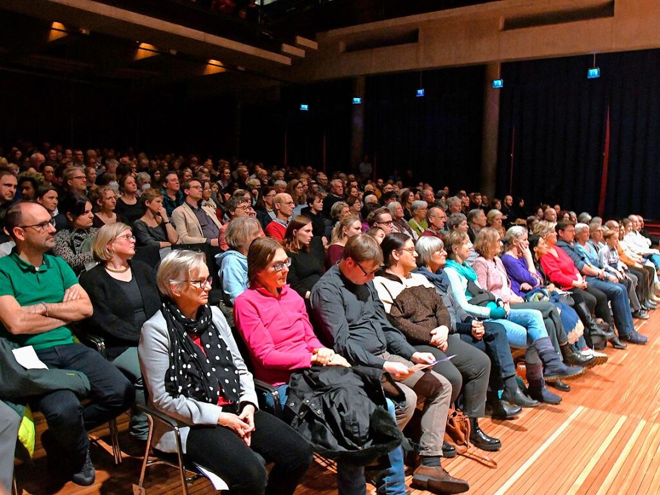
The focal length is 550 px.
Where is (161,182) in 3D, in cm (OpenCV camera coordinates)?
(-190, -74, 619)

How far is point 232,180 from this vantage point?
839 cm

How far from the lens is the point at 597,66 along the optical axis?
9.83 meters

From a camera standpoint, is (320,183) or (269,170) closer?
(320,183)

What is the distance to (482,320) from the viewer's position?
129 inches

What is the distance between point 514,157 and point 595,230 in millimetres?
5492

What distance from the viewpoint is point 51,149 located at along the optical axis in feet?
28.1

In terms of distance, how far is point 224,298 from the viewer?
300cm

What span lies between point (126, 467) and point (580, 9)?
948 centimetres

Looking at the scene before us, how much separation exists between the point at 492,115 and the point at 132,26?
684 cm

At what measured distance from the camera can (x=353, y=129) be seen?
12.8 metres

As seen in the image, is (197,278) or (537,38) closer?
(197,278)

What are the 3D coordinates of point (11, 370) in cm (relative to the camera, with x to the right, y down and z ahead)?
(-110, 42, 189)

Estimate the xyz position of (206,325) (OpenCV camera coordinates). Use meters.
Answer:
(-0.45, 0.28, 2.00)

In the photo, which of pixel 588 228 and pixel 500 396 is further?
pixel 588 228

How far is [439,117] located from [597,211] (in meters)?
3.80

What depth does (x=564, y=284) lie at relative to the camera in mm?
4520

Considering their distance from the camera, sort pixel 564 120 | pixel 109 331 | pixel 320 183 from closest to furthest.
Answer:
pixel 109 331
pixel 320 183
pixel 564 120

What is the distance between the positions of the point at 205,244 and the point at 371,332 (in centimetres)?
165

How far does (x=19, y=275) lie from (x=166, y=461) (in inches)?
38.0

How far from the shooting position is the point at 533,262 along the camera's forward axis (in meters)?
4.63

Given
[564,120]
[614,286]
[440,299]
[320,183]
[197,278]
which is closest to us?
[197,278]

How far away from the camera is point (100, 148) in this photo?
12977 mm
